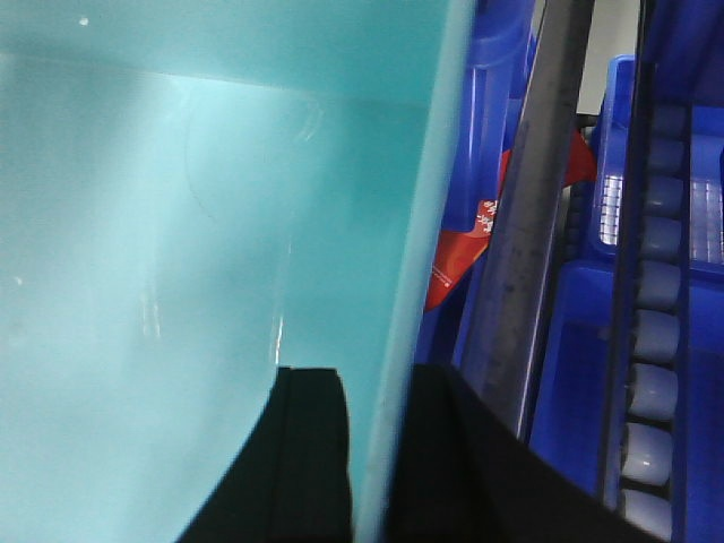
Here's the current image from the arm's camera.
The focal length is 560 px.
When you look at this photo, can you tell me which of the two, the spot at (105, 471) or the spot at (304, 408), is positioned farther away from the camera that took it? the spot at (105, 471)
I'd like to know the distance between the spot at (188, 493) and the spot at (105, 471). Round it. Write numbers in words. three centimetres
Does the spot at (615, 289) sit beyond the 60 centimetres mark from the camera? no
Order the spot at (365, 468) and the spot at (170, 55) by distance to the camera: which is closest? the spot at (365, 468)
